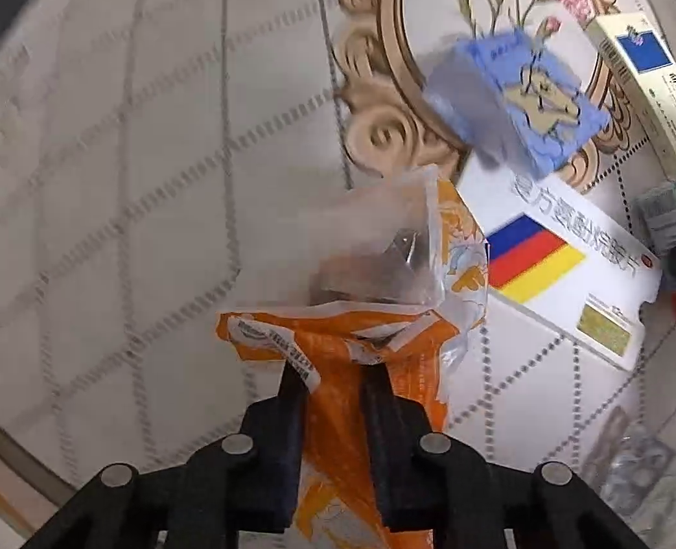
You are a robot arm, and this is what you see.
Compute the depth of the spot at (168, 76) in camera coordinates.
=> 8.2 inches
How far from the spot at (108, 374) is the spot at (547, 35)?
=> 14.5 inches
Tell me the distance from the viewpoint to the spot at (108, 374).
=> 7.7 inches
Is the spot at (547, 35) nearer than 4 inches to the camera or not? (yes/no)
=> no
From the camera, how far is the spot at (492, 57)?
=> 8.1 inches
